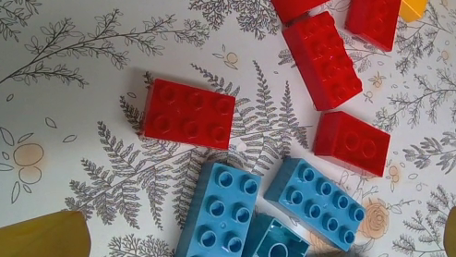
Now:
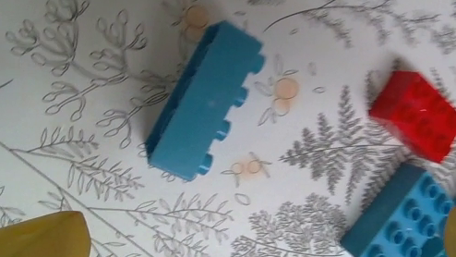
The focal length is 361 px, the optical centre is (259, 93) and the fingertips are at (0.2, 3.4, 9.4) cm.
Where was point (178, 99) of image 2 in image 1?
out of view
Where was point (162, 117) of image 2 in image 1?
out of view
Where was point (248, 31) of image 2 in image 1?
out of view
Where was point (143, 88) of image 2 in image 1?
out of view
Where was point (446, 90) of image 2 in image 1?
[217, 77]
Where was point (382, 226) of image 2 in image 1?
[192, 235]
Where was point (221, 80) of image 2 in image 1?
out of view
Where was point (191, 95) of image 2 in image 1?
out of view
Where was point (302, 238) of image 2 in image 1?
out of view
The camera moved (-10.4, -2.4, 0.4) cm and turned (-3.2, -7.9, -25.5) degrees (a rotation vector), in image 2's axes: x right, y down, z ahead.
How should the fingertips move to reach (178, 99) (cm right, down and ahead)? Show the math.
Match in image 1: out of view, so can't triangulate
Depth by eye ≈ 15.0 cm
Right of the camera = (x - centre x) · depth / focal length = (178 - 259) · 15.0 / 361 = -3.4 cm
Down from the camera = (y - centre y) · depth / focal length = (99 - 93) · 15.0 / 361 = 0.2 cm
Offset = (right, down, depth) - fingertips = (-3.4, 0.2, 15.0) - (0.2, 3.4, 9.4) = (-3.6, -3.2, 5.6) cm
Between the fingers? no
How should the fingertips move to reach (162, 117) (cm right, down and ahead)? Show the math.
Match in image 1: out of view, so can't triangulate
Depth by eye ≈ 15.9 cm
Right of the camera = (x - centre x) · depth / focal length = (162 - 259) · 15.9 / 361 = -4.3 cm
Down from the camera = (y - centre y) · depth / focal length = (117 - 93) · 15.9 / 361 = 1.1 cm
Offset = (right, down, depth) - fingertips = (-4.3, 1.1, 15.9) - (0.2, 3.4, 9.4) = (-4.5, -2.3, 6.5) cm
Between the fingers? no
